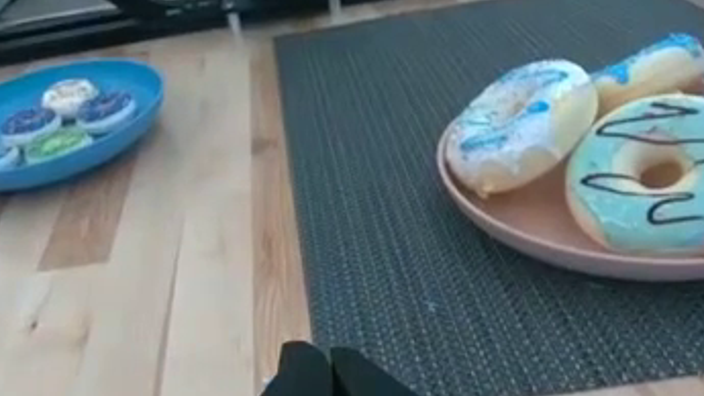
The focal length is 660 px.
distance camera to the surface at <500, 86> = 39.7 cm
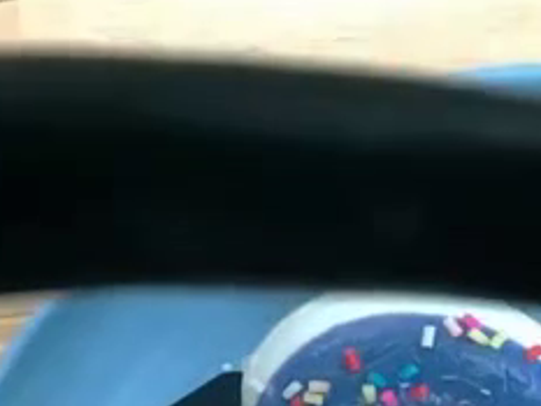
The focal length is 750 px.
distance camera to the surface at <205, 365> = 11.9 cm
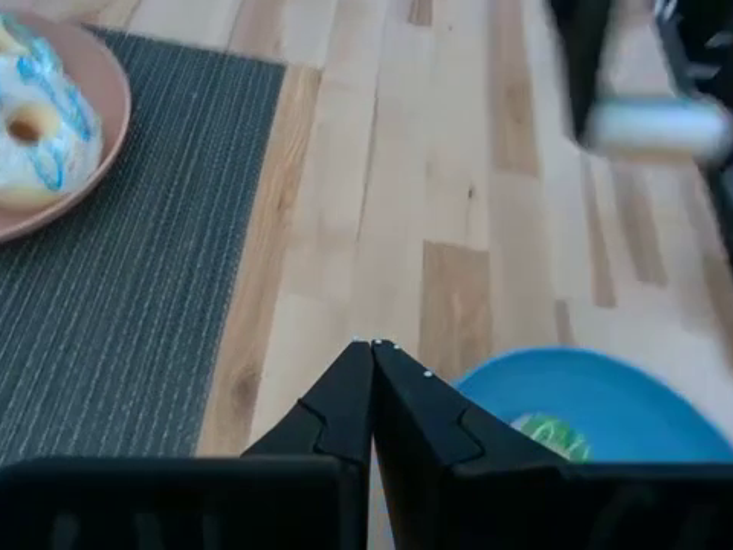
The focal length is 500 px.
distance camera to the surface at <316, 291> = 29.6 cm
